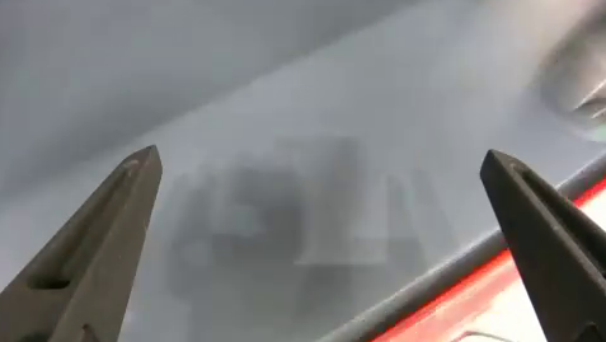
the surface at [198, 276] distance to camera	18 cm
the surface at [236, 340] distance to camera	17 cm
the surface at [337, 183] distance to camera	20 cm
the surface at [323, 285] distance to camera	18 cm
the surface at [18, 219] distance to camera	19 cm
